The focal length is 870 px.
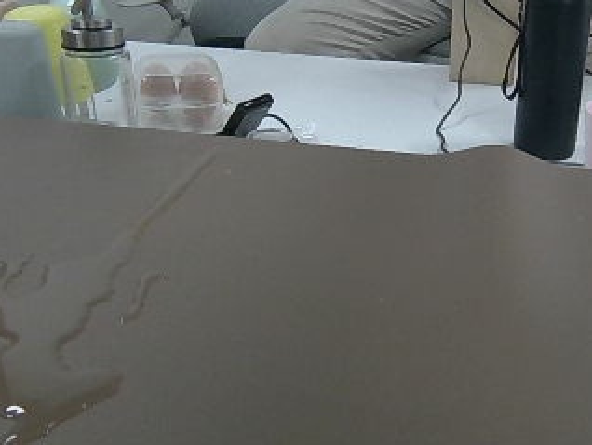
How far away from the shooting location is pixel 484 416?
366 mm

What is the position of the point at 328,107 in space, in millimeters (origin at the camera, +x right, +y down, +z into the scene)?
(42, -148, 1121)

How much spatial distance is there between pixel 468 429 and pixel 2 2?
2.291 ft

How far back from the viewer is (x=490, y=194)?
1.922 ft

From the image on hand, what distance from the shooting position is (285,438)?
358 millimetres

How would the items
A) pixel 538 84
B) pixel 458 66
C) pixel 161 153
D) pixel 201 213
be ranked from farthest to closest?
pixel 458 66 → pixel 538 84 → pixel 161 153 → pixel 201 213

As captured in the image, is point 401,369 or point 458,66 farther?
point 458,66

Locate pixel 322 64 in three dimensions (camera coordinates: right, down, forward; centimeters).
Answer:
(4.2, -23.9, 132.1)

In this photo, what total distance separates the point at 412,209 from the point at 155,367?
0.734ft

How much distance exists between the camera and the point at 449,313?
1.455 feet

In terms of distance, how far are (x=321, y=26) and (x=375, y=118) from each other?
0.428 m

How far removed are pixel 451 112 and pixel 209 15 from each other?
1515 mm

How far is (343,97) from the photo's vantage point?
1.164 metres

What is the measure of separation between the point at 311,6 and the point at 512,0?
0.409m

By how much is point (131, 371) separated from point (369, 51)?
3.820ft

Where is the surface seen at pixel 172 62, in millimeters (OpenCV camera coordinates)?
(-147, -193, 1079)

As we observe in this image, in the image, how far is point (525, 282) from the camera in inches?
18.58

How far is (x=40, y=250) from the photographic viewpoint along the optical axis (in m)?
0.523

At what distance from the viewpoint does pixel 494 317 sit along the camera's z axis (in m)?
0.440

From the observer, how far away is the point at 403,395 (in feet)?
1.251

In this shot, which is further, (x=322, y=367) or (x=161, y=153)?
(x=161, y=153)

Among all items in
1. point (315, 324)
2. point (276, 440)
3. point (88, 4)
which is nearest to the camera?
point (276, 440)

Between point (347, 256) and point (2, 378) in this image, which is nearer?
point (2, 378)
